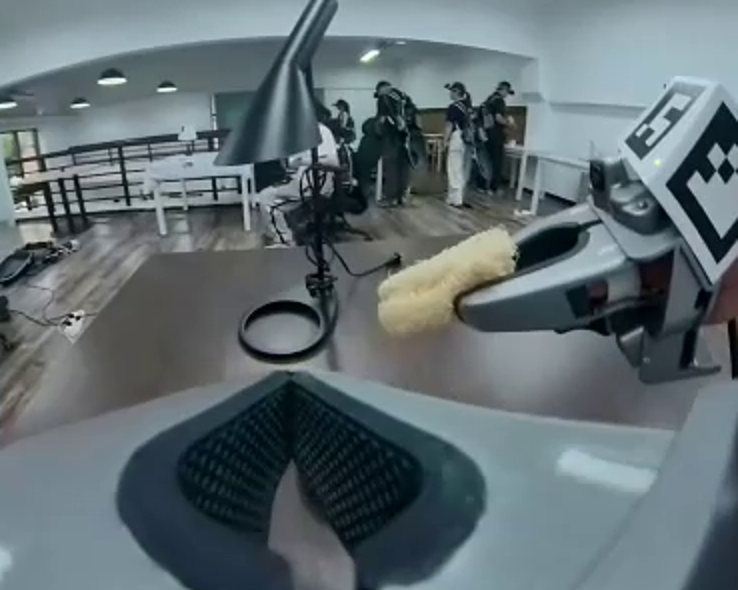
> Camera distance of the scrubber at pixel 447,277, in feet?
about 0.6 feet
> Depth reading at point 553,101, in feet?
about 11.3 feet
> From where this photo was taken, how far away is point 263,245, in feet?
about 8.2 feet
